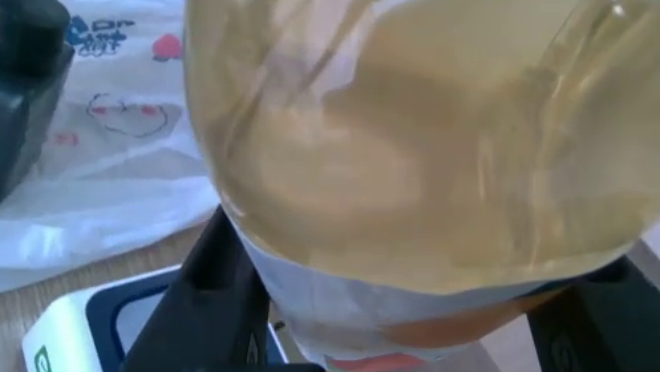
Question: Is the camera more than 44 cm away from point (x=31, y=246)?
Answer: no

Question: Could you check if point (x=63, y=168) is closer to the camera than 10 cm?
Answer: no

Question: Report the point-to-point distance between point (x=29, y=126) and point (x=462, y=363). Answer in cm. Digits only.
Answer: 44.4

